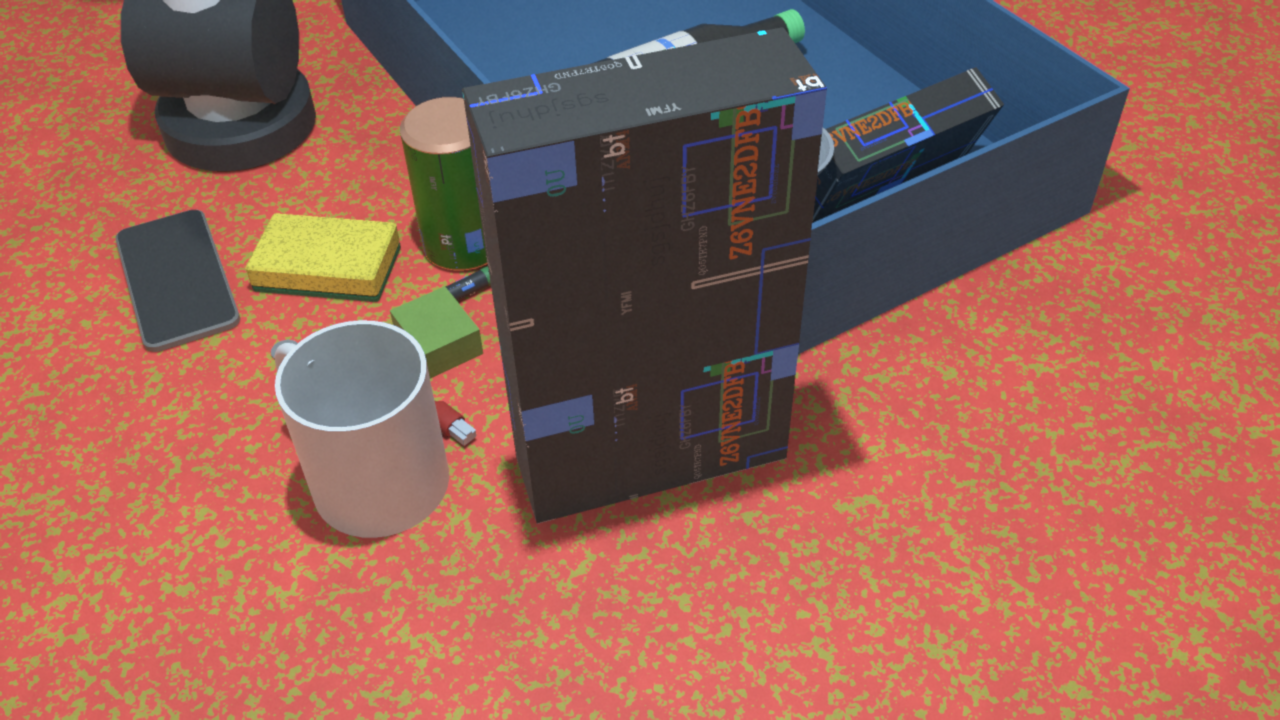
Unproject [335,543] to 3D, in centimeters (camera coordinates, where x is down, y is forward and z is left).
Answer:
(11.8, 79.4, 19.6)

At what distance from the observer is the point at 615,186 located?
621mm

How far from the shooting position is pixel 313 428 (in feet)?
2.37

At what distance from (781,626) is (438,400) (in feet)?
0.97

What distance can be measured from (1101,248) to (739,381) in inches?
15.09

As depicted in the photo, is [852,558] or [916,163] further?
[916,163]

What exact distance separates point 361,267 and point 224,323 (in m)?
0.11

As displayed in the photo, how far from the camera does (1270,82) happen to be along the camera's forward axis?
1121 millimetres

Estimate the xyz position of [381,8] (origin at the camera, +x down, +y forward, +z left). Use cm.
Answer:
(-31.0, 109.0, 22.8)

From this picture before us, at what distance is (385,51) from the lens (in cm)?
113.5

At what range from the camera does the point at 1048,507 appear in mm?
803

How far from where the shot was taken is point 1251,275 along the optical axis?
94.9cm

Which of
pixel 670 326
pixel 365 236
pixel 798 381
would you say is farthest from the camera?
pixel 365 236

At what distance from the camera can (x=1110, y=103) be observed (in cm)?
91.3

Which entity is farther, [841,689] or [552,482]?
[552,482]

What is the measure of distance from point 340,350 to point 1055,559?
472mm

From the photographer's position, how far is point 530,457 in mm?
751

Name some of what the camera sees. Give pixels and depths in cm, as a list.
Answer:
- can (444, 184): 90.1 cm
- phone (176, 280): 95.5 cm
